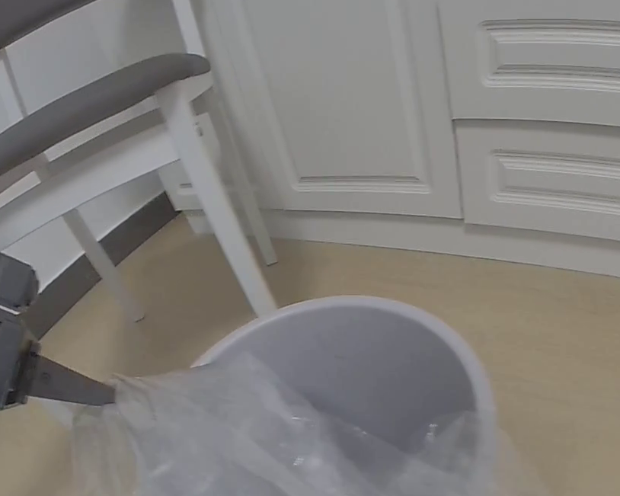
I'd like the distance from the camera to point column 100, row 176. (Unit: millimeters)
394mm
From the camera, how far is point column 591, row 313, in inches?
19.2in
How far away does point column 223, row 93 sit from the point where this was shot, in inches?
31.3in
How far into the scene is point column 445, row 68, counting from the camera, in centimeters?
53.1cm
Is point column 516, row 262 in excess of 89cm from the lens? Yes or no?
No
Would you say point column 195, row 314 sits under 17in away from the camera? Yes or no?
No
